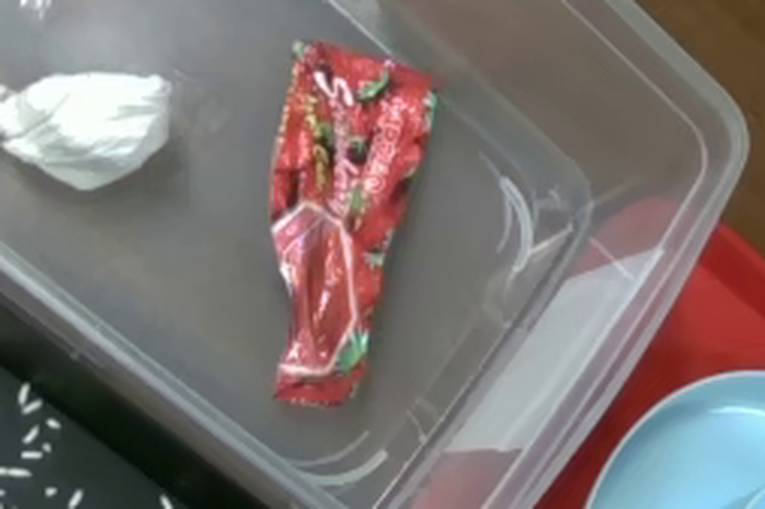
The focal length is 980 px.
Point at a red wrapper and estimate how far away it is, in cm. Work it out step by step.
Location: (353, 124)
Edge pixels: (272, 215), (390, 240)
Apparent span = sqrt((390 - 272)^2 + (240 - 215)^2) = 121 px
True span ≈ 4.2 cm
Depth = focal length * true span / apparent span = 980 * 4.2 / 121 = 34.0 cm
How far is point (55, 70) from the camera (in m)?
0.337
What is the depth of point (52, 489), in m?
0.308
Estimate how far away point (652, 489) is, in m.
0.388
